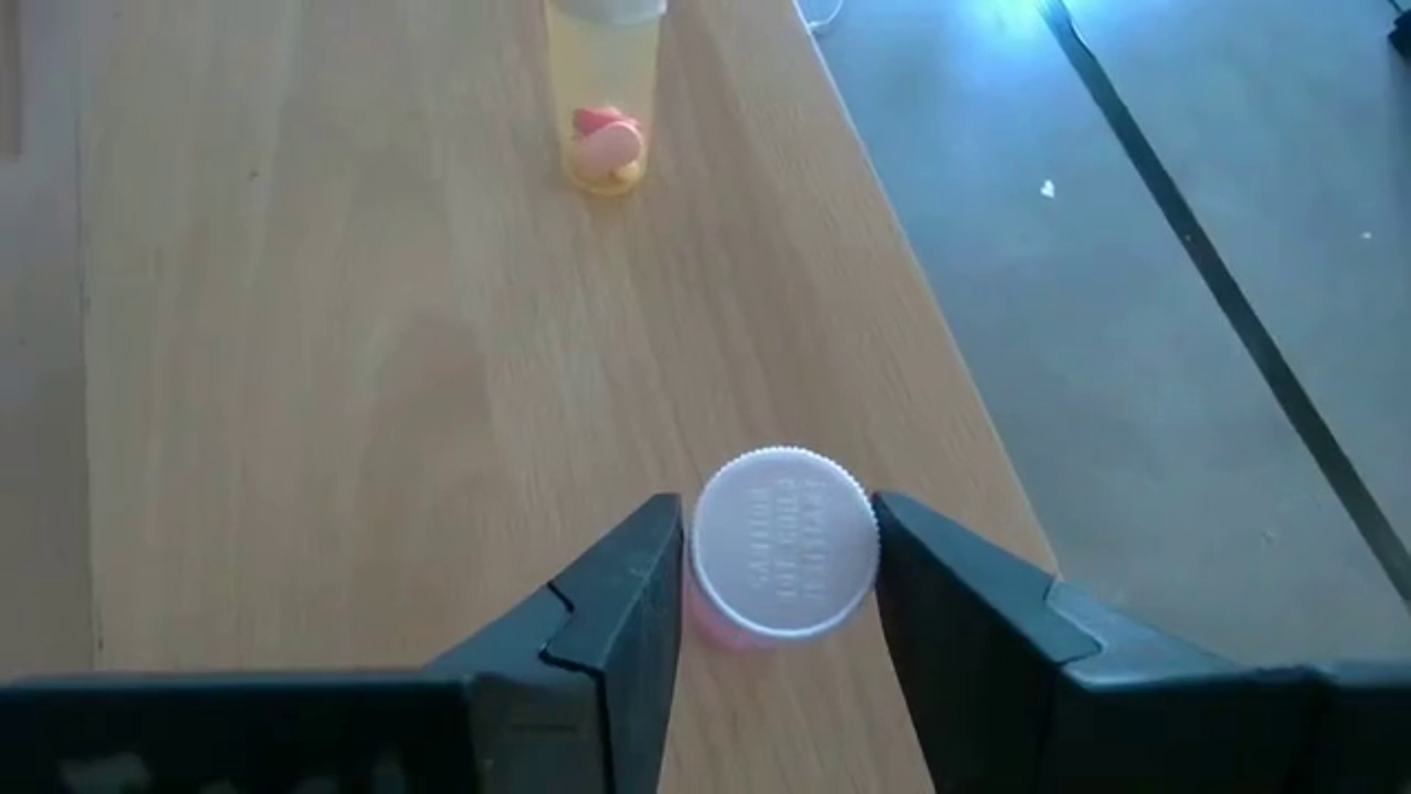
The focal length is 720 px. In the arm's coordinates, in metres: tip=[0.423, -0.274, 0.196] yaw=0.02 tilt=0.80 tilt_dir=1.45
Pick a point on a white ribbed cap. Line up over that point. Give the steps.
White ribbed cap: pixel (777, 554)
Where the gripper would land: (791, 522)
Error right in the image ≈ -0.005 m
Error up in the image ≈ -0.008 m
Image right, in the arm's axes = (cos(yaw), sin(yaw)) = (cos(0.02), sin(0.02)) = (1.000, 0.020)
Image up, in the arm's axes = (-sin(yaw), cos(yaw)) = (-0.020, 1.000)
Move = error right × image right + error up × image up = -0.005 × (1.000, 0.020) + (-0.008) × (-0.020, 1.000) = (-0.005, -0.008) m
Target = tip + move = (0.423, -0.274) + (-0.005, -0.008) = (0.418, -0.282) m
Length of the move = √((-0.005)² + (-0.008)²) = 0.009 m
Lined up before the move (within 0.02 m)? 0.009 < 0.02, so yes
